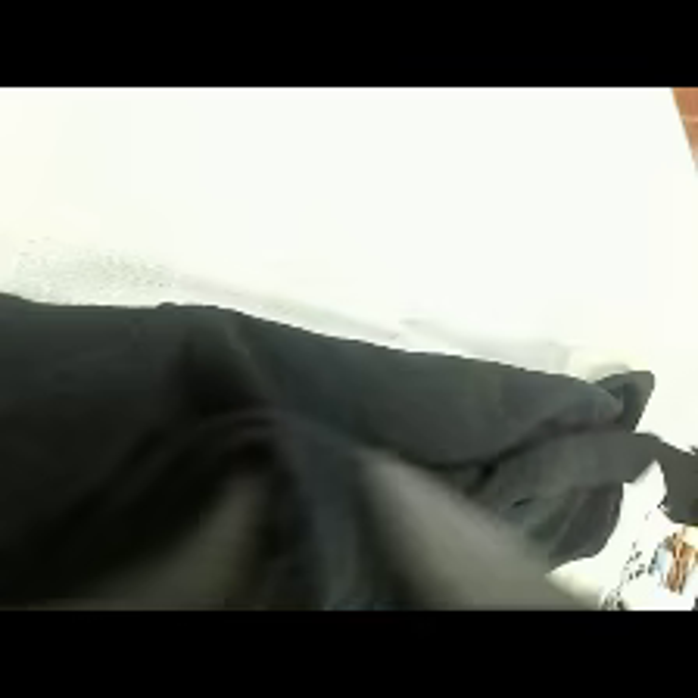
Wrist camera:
The camera sees the point at (440, 166) at a depth of 29.0 cm.
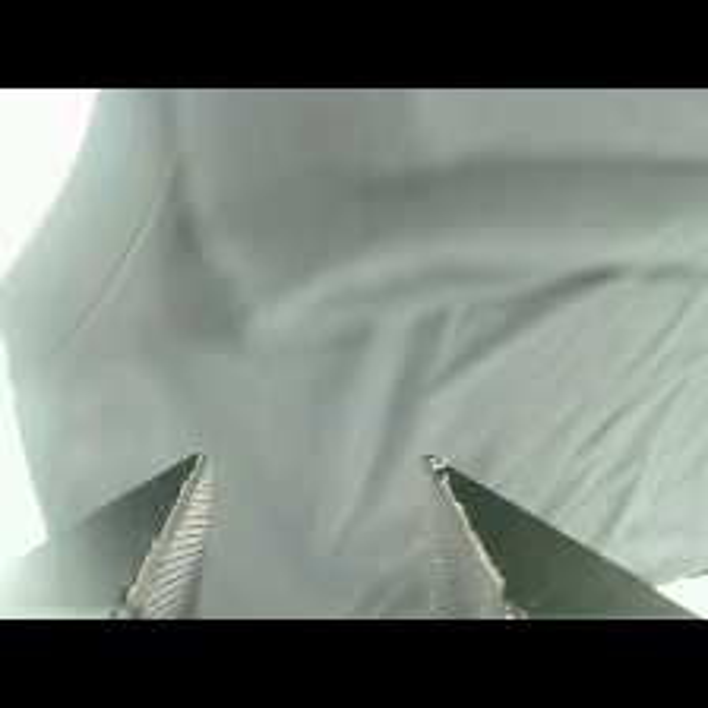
The camera sees the point at (336, 374) at a depth of 28.0 cm.
